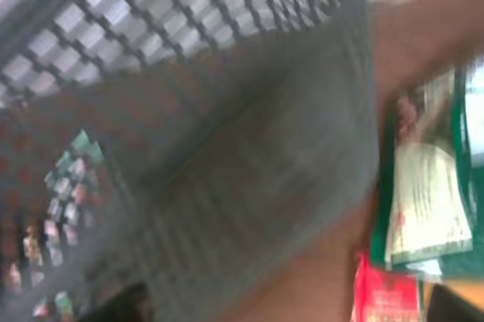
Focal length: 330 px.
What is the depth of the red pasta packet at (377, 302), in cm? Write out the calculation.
True size: about 6.1 cm
Endpoints: (353, 302), (419, 302)
Size in the image = 419 - 353 = 66 px
Distance from the camera = focal length * true size / size in the image = 330 * 6.1 / 66 = 30.5 cm
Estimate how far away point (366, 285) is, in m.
0.32
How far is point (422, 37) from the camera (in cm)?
43.4
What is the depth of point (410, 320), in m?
0.29
